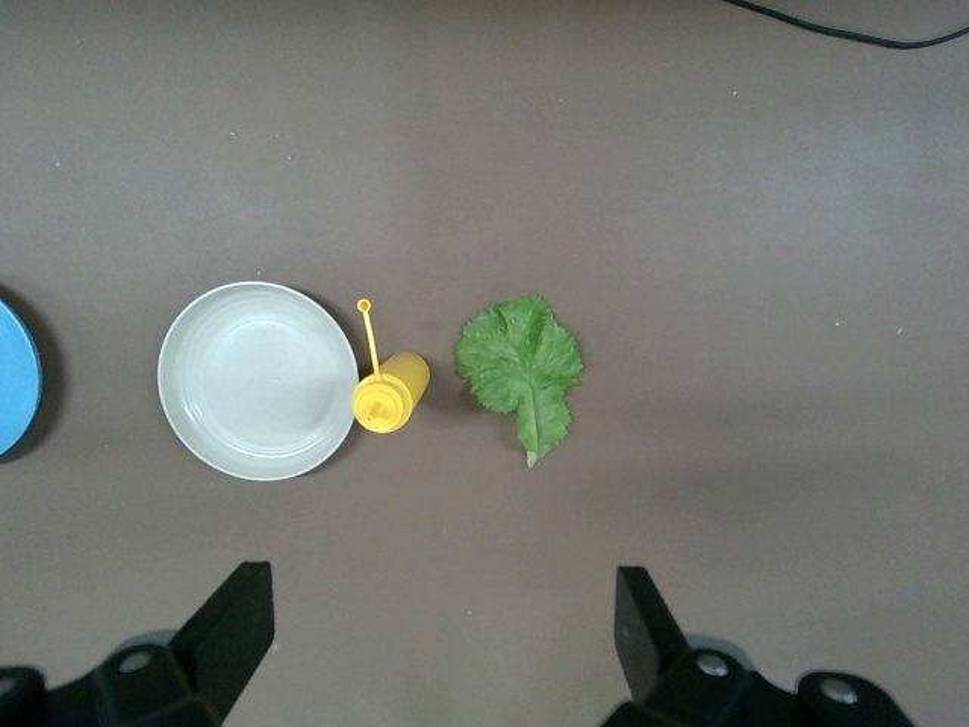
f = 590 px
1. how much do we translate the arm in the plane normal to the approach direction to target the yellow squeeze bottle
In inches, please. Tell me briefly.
2.4 inches left and 0.2 inches up in the gripper's frame.
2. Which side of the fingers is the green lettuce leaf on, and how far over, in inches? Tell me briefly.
Probably 1.7 inches right.
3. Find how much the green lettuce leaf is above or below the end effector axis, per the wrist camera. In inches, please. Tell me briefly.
Target offset 0.7 inches up.
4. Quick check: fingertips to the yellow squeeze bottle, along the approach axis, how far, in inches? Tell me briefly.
11.1 inches along the approach axis.
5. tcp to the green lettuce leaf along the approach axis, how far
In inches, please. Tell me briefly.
Roughly 16.3 inches ahead of the tips.
